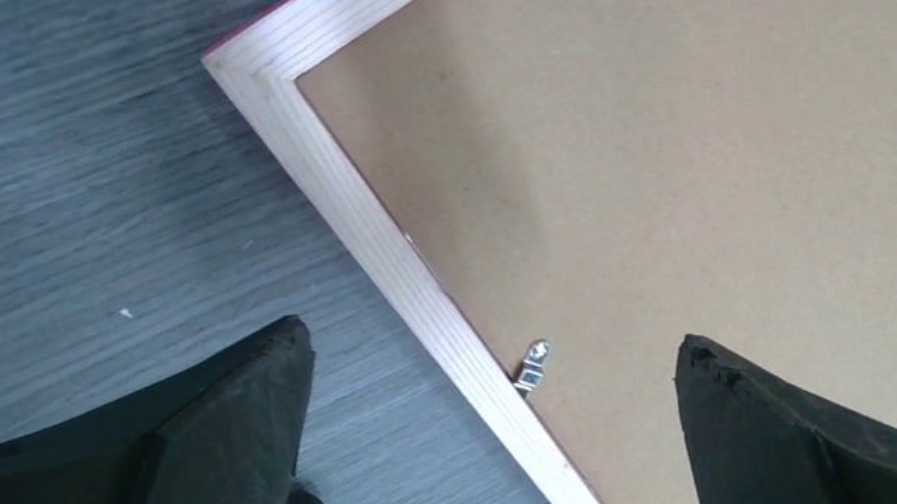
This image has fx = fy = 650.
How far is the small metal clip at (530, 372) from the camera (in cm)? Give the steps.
True size ≈ 2.1 cm
Endpoints: (522, 396), (543, 340)
Size in the image = √((543 - 522)² + (396 - 340)²) = 60 px
Depth = focal length · true size / size in the image = 650 · 2.1 / 60 = 22.8 cm
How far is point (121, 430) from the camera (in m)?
0.08
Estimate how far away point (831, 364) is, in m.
0.29
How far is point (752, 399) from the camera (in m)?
0.10
